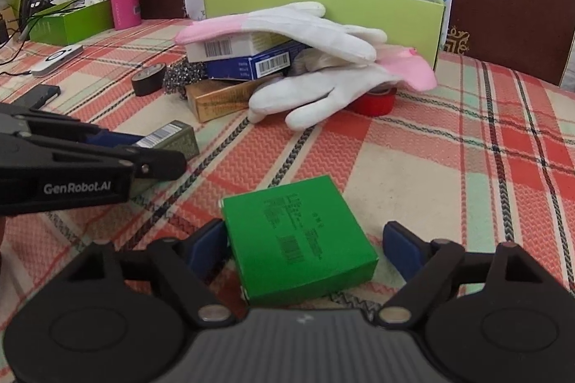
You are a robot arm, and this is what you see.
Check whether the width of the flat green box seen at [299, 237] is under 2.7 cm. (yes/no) no
